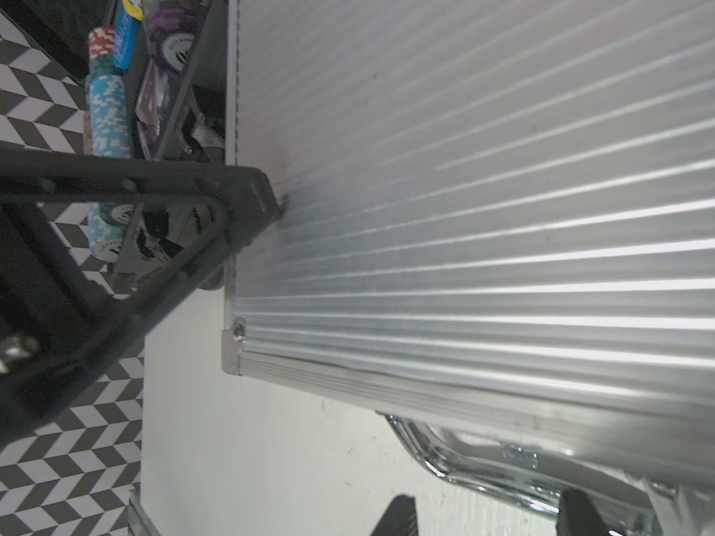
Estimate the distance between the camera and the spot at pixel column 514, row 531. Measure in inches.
5.1 inches
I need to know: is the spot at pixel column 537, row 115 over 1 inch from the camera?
yep
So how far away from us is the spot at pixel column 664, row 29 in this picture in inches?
2.6 inches
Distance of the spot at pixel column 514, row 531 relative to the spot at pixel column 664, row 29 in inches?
5.4 inches
